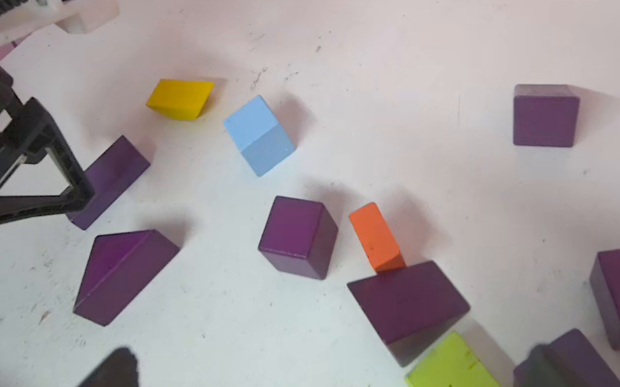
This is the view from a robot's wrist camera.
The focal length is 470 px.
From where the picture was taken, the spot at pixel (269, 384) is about 25.5 cm away.
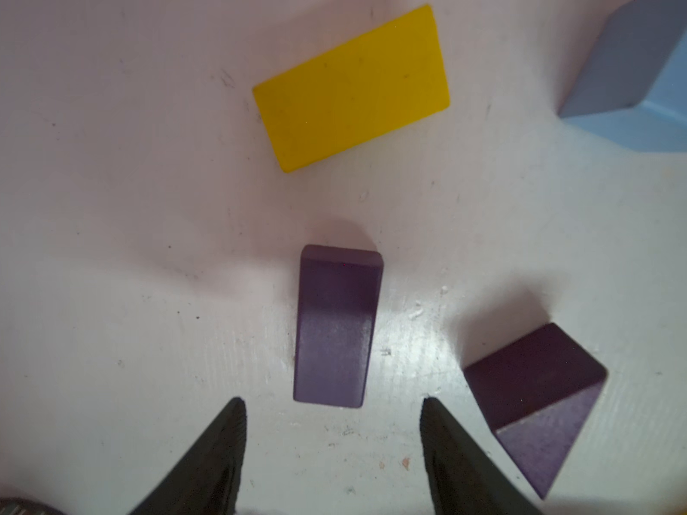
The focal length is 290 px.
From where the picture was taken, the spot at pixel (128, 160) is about 10.4 cm away.
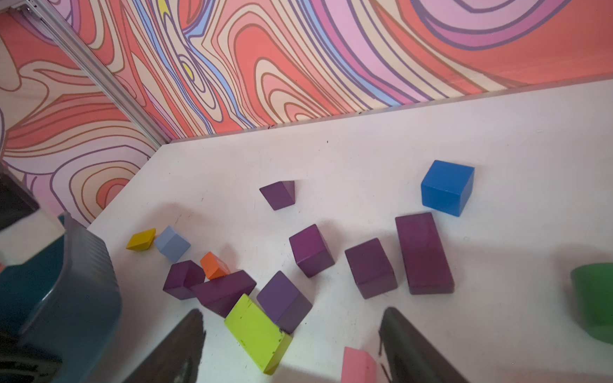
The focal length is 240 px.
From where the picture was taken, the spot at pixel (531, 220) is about 19.3 cm away.
